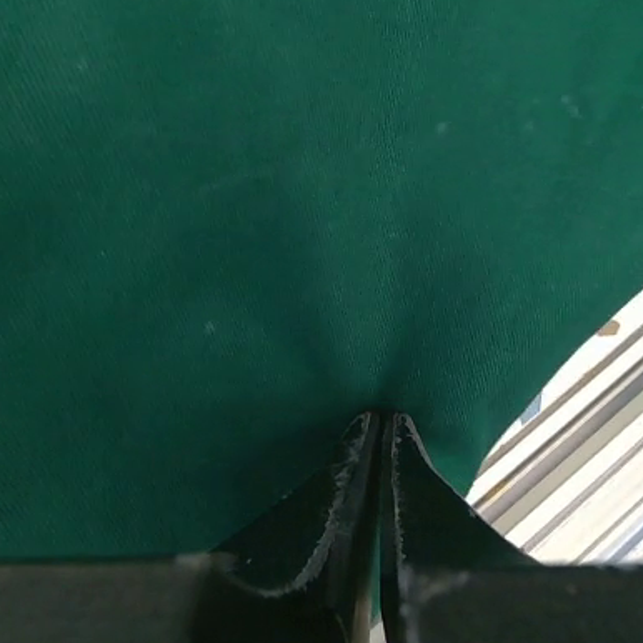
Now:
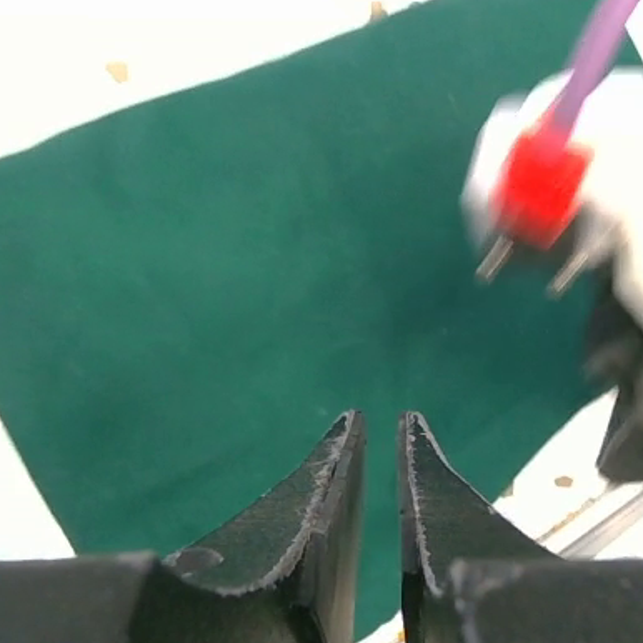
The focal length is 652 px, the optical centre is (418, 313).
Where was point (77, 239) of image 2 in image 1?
out of view
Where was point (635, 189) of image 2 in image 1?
out of view
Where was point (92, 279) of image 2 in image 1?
out of view
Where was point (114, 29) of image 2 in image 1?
out of view
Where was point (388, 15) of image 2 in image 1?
out of view
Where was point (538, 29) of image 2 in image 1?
out of view
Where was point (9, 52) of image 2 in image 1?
out of view
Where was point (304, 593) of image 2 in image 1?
on the gripper
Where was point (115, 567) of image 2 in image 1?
on the gripper
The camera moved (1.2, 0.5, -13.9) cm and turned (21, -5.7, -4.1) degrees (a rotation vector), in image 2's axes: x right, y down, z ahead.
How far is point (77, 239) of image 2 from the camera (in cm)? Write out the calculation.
Same point in image 1: out of view, so can't triangulate
Estimated depth ≈ 26.8 cm
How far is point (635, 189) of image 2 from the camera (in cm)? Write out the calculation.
Same point in image 1: out of view, so can't triangulate
Estimated depth ≈ 15.6 cm
